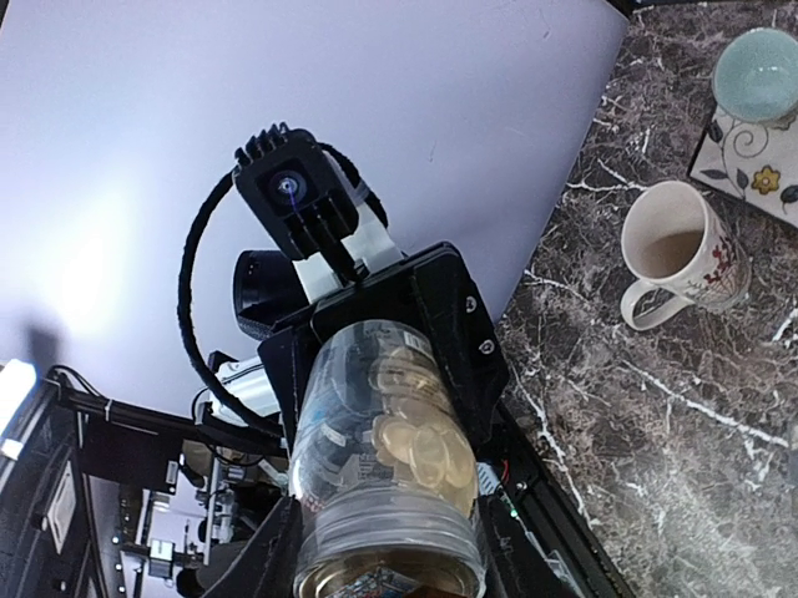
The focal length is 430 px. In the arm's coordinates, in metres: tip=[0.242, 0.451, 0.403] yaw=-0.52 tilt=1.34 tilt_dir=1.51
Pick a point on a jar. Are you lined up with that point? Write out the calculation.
Jar: at (383, 466)
Where the gripper would land if it went straight down: (388, 516)
Gap right in the image ≈ 0.013 m
Gap up in the image ≈ 0.010 m
Image right, in the arm's axes = (cos(yaw), sin(yaw)) = (cos(-0.52), sin(-0.52)) = (0.868, -0.497)
Image up, in the arm's axes = (-sin(yaw), cos(yaw)) = (0.497, 0.868)
Move = gap right × image right + gap up × image up = 0.013 × (0.868, -0.497) + 0.010 × (0.497, 0.868) = (0.016, 0.002) m
Target = tip + move = (0.242, 0.451) + (0.016, 0.002) = (0.258, 0.453) m
Length of the move = √(0.016² + 0.002²) = 0.016 m
Lined up (within 0.02 m)? 0.016 < 0.02, so yes
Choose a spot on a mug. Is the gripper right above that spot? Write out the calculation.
Mug: at (680, 249)
Where the gripper would land if it went straight down: (388, 516)
Gap right in the image ≈ 0.001 m
Gap up in the image ≈ 0.225 m
Image right, in the arm's axes = (cos(yaw), sin(yaw)) = (cos(-0.52), sin(-0.52)) = (0.868, -0.497)
Image up, in the arm's axes = (-sin(yaw), cos(yaw)) = (0.497, 0.868)
Move = gap right × image right + gap up × image up = 0.001 × (0.868, -0.497) + 0.225 × (0.497, 0.868) = (0.113, 0.195) m
Target = tip + move = (0.242, 0.451) + (0.113, 0.195) = (0.355, 0.646) m
Length of the move = √(0.113² + 0.195²) = 0.225 m
Lined up (within 0.02 m)? 0.225 ≥ 0.02, so no
